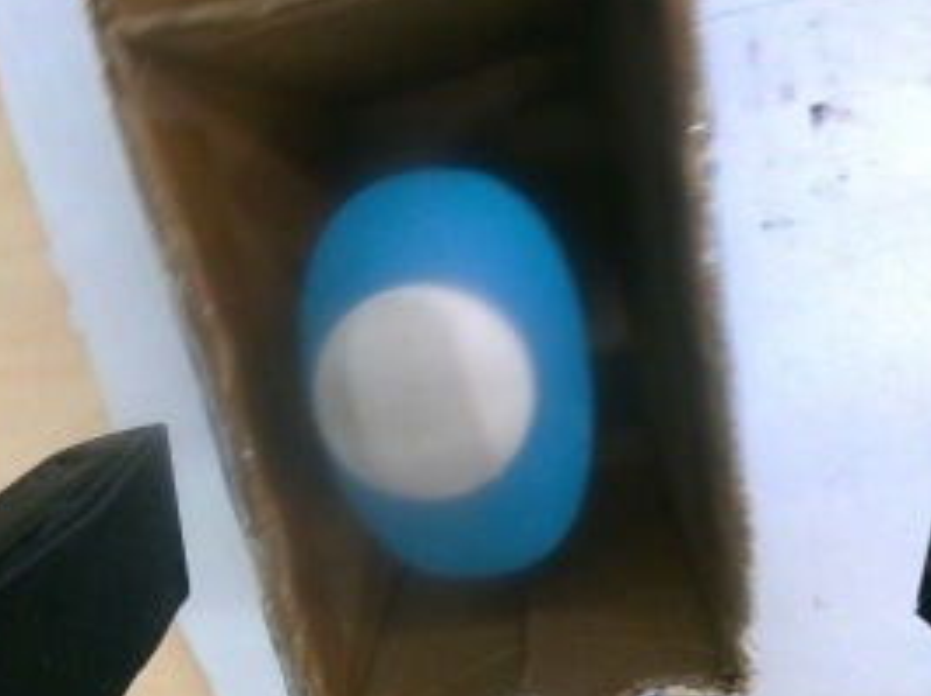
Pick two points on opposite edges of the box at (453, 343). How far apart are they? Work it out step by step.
True span ≈ 9.8 cm
Endpoints: (201, 373), (716, 312)
Span in pixels = √((716 - 201)² + (373 - 312)²) = 519 px
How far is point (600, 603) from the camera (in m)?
0.193
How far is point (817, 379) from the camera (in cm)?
29.8
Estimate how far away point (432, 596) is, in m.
0.222
